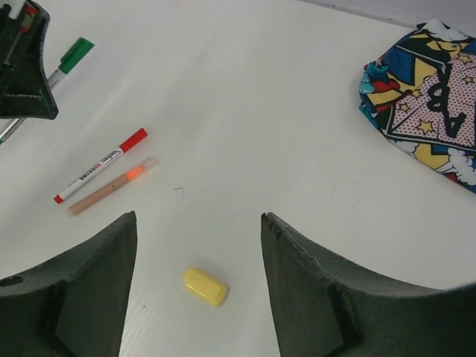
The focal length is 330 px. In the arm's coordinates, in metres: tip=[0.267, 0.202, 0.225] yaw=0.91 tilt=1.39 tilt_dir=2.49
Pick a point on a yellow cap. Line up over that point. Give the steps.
Yellow cap: at (205, 286)
Where the gripper would land: (209, 295)
Gap right in the image: about -0.005 m
Gap up in the image: about 0.009 m
Image right, in the arm's axes = (cos(yaw), sin(yaw)) = (cos(0.91), sin(0.91)) = (0.614, 0.790)
Image up, in the arm's axes = (-sin(yaw), cos(yaw)) = (-0.790, 0.614)
Move = gap right * image right + gap up * image up = -0.005 * (0.614, 0.790) + 0.009 * (-0.790, 0.614) = (-0.010, 0.002) m
Target = tip + move = (0.267, 0.202) + (-0.010, 0.002) = (0.257, 0.204) m
Length of the move = sqrt((-0.010)^2 + 0.002^2) = 0.010 m
Already lined up (within 0.02 m)? 0.010 < 0.02, so yes
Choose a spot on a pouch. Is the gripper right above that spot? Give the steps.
Pouch: at (461, 97)
Where the gripper would land: (209, 295)
Gap right in the image: about 0.309 m
Gap up in the image: about 0.222 m
Image right, in the arm's axes = (cos(yaw), sin(yaw)) = (cos(0.91), sin(0.91)) = (0.614, 0.790)
Image up, in the arm's axes = (-sin(yaw), cos(yaw)) = (-0.790, 0.614)
Move = gap right * image right + gap up * image up = 0.309 * (0.614, 0.790) + 0.222 * (-0.790, 0.614) = (0.014, 0.380) m
Target = tip + move = (0.267, 0.202) + (0.014, 0.380) = (0.281, 0.582) m
Length of the move = sqrt(0.014^2 + 0.380^2) = 0.380 m
Lined up (within 0.02 m)? 0.380 >= 0.02, so no
